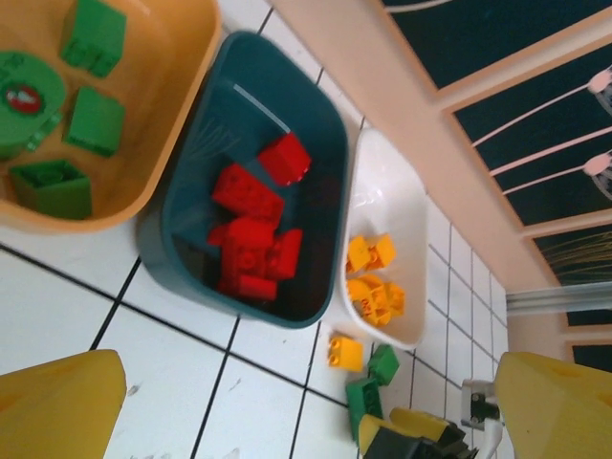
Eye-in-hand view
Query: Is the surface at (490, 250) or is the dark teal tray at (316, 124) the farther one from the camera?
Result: The surface at (490, 250)
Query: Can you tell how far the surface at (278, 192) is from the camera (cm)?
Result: 39.7 cm
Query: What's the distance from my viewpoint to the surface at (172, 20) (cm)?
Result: 31.6 cm
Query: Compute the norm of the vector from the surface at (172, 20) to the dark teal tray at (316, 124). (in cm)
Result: 16.7 cm
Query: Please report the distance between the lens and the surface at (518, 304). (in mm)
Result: 897 mm
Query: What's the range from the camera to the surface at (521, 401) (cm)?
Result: 8.4 cm
